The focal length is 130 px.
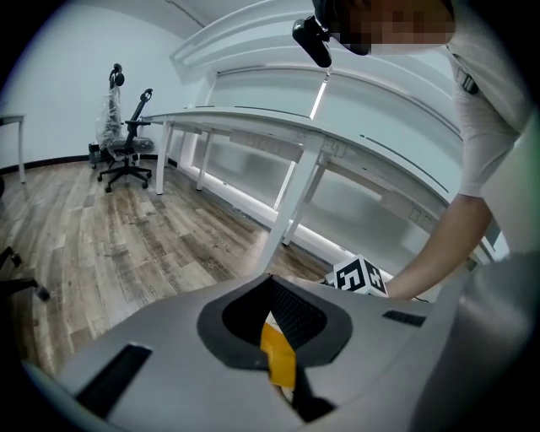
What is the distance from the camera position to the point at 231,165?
1.606 metres

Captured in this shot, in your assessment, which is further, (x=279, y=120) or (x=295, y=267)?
(x=295, y=267)

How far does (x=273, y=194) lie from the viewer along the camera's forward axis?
1419 mm

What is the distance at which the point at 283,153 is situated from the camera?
78.5 cm

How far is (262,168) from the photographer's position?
1414 millimetres

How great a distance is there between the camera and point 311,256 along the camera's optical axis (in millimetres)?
1043

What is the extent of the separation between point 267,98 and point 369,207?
5.269 feet

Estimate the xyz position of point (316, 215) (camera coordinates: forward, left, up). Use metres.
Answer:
(1.229, -0.462, -0.021)

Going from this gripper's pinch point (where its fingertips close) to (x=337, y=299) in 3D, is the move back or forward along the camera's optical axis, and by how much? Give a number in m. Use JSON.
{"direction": "back", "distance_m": 0.054}

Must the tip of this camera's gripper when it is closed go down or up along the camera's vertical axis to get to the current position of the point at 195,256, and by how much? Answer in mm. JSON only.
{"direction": "down", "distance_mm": 186}

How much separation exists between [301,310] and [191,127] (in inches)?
68.19

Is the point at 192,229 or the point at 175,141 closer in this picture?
the point at 192,229

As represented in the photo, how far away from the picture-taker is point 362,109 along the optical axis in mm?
820

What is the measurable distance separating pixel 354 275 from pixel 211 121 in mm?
795

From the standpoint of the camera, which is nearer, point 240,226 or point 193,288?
point 193,288

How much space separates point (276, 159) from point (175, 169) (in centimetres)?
180.5

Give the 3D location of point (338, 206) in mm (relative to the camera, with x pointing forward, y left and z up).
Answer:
(1118, -643, 67)

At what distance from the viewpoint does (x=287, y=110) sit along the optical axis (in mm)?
1132

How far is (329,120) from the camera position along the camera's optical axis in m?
0.983

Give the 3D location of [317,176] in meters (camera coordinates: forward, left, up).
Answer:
(0.830, -0.324, 0.253)

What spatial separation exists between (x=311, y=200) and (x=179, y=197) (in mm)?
1319

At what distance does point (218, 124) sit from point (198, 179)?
105.7 cm

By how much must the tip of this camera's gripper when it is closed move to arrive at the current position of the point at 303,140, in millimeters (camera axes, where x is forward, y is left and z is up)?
(277, -102, 299)

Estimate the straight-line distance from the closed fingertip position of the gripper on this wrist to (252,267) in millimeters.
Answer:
684

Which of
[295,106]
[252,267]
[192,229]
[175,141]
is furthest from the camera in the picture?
[175,141]

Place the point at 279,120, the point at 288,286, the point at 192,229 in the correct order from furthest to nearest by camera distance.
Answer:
the point at 192,229, the point at 279,120, the point at 288,286

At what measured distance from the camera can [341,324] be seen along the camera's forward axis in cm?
4.3
